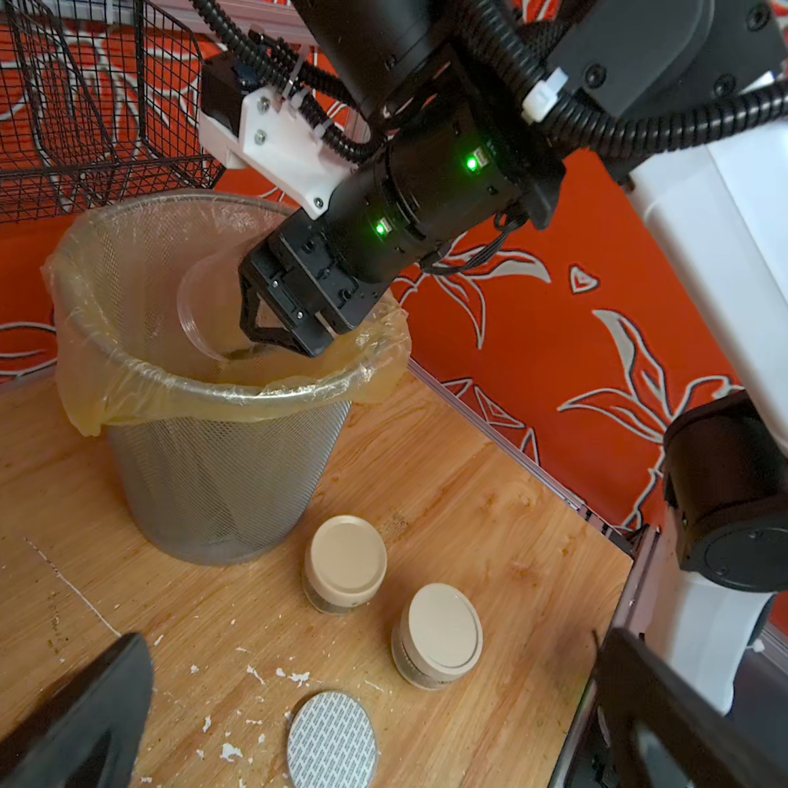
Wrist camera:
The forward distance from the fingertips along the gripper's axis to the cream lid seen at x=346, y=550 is 28.6 cm.
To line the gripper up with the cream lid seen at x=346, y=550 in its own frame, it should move 2.4 cm left and 25.4 cm down.
